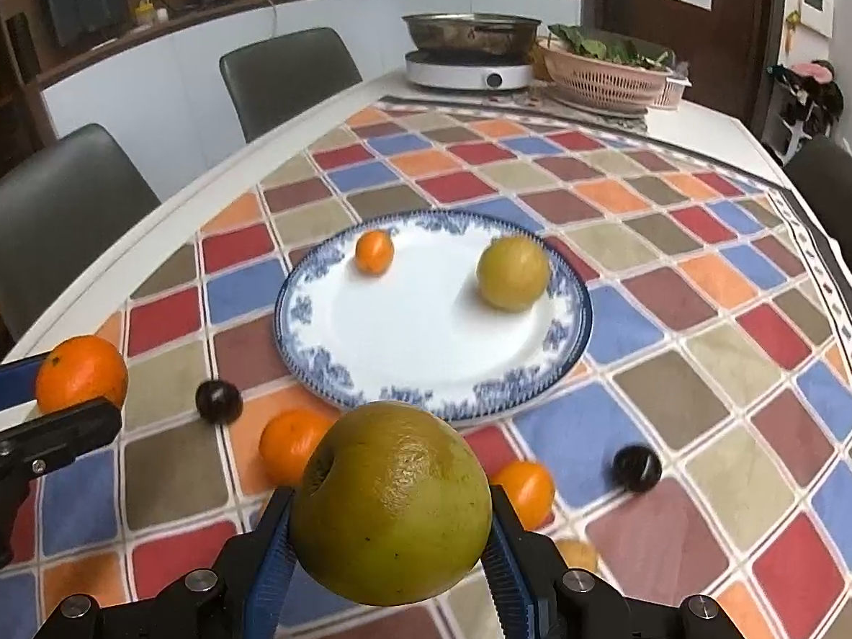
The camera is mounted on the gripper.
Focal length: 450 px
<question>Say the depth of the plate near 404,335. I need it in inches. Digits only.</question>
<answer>11.4</answer>
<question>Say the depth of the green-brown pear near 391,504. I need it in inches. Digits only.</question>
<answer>3.3</answer>
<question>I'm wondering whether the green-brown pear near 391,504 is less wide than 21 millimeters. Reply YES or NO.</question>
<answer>NO</answer>
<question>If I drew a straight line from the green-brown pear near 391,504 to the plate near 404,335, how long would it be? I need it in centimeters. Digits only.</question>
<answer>21.2</answer>
